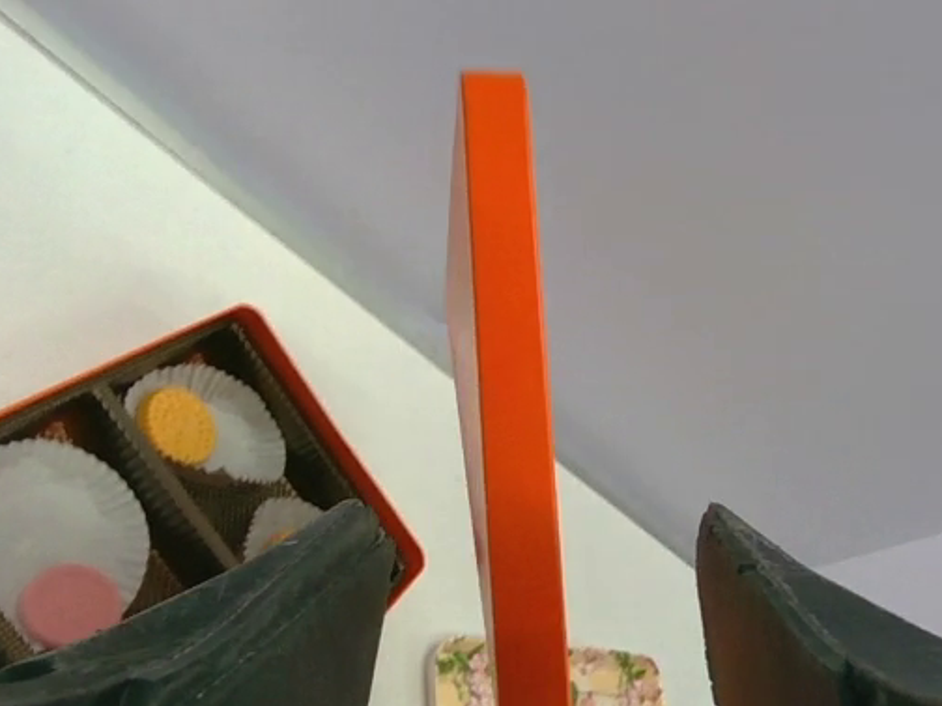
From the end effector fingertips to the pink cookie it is 33.3 cm.
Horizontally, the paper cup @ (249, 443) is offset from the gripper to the left.
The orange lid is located 6.1 cm from the end effector's fingertips.
